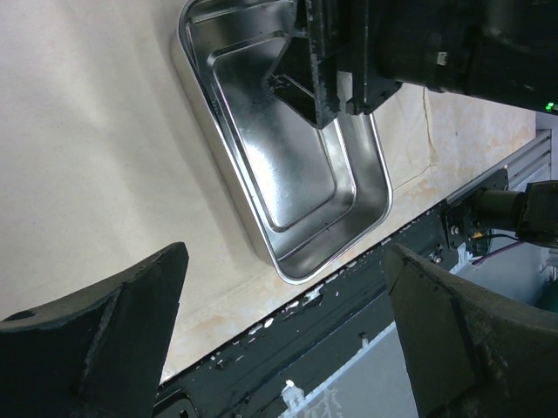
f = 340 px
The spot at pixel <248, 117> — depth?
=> about 11.9 in
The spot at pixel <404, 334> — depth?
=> about 4.9 in
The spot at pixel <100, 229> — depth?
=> about 9.6 in
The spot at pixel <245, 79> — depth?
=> about 11.7 in
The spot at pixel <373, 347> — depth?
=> about 17.5 in
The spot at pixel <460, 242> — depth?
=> about 21.2 in
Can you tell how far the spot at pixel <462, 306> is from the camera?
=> about 3.3 in
